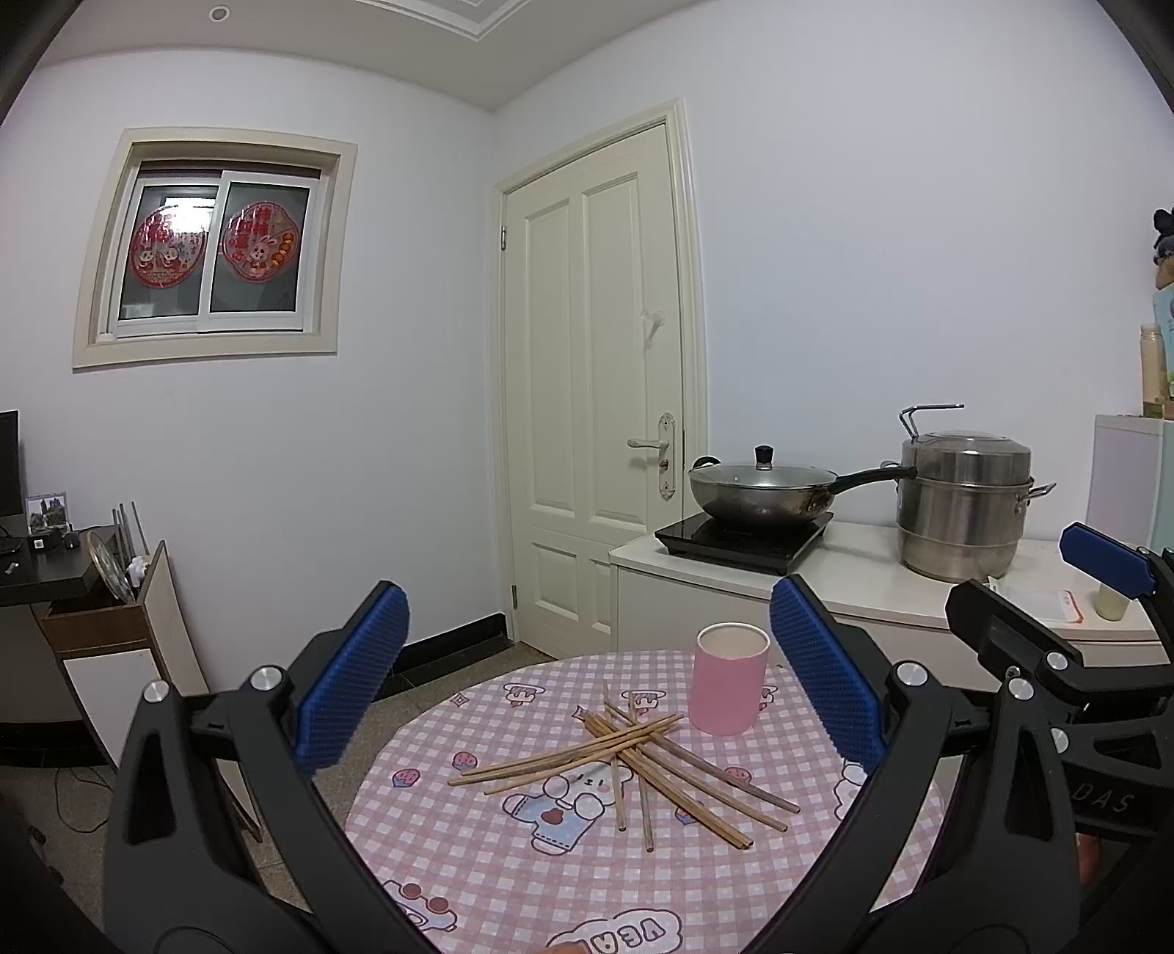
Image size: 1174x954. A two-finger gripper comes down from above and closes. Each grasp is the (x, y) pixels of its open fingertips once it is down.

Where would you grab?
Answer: [[690, 659], [771, 664]]

